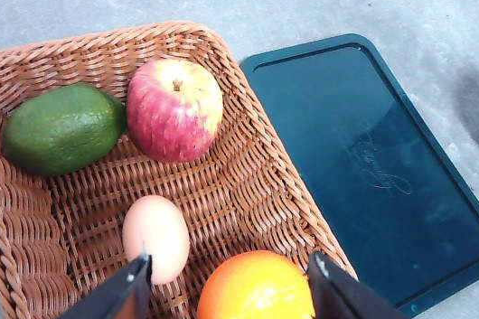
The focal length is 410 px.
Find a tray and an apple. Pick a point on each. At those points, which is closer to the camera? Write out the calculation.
Tray: at (376, 177), depth ≈ 38.3 cm
Apple: at (174, 110), depth ≈ 27.5 cm
Comparison: 27.5 < 38.3
Answer: apple
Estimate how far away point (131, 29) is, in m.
0.319
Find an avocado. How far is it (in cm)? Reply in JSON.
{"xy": [62, 127], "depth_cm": 27.1}
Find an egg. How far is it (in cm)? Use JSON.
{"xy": [156, 236], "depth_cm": 26.4}
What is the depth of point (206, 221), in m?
0.321
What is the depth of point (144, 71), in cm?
28.8
